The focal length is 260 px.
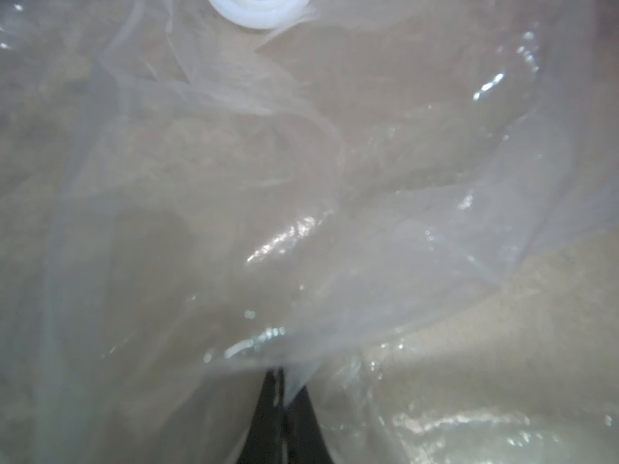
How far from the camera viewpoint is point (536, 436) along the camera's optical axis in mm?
99

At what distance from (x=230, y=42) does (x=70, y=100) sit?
0.08 meters

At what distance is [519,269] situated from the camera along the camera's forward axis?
10.9 centimetres

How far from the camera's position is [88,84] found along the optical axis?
0.12 metres

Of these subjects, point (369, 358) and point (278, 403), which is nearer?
point (278, 403)

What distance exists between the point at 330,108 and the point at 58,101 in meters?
0.13

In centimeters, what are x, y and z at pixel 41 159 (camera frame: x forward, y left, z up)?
(11.1, 12.6, 3.2)

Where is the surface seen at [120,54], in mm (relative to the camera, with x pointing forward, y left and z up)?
(120, 94, 83)

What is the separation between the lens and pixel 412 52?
11.5 cm

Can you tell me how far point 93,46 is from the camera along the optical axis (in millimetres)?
121

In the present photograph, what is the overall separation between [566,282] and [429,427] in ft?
0.24

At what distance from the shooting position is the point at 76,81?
0.384 feet

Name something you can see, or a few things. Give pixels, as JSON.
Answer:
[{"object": "vacuum bag", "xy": [287, 208]}]

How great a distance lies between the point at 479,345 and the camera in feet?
0.34

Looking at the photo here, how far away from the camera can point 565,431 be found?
0.10 metres

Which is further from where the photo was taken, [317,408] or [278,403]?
[317,408]

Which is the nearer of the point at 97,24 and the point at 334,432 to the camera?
the point at 334,432

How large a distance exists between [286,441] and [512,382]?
0.09m
